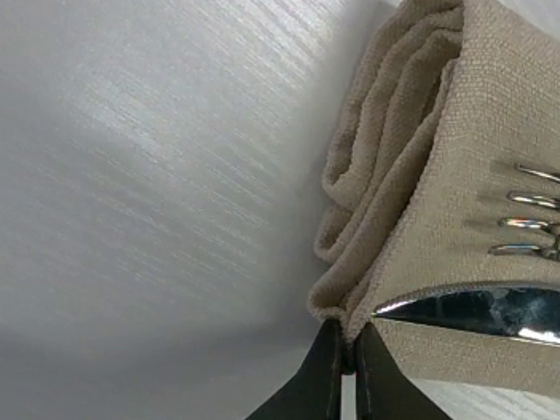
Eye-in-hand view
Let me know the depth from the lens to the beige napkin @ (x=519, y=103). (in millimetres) 123 millimetres
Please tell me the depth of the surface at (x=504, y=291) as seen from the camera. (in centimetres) 14.8 centimetres
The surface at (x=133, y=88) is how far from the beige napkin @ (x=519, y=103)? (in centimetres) 7.6 centimetres
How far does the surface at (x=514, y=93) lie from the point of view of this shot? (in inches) 4.8 inches
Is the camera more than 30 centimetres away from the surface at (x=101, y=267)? no
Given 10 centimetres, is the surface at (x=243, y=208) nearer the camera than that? no
